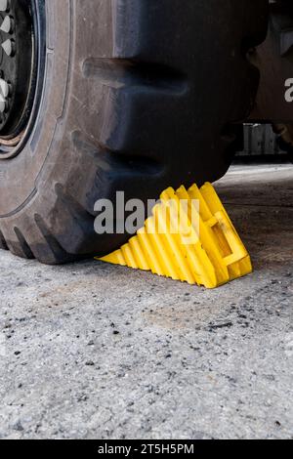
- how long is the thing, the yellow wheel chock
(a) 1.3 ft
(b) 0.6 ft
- a
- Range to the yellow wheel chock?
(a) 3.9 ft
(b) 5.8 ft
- b
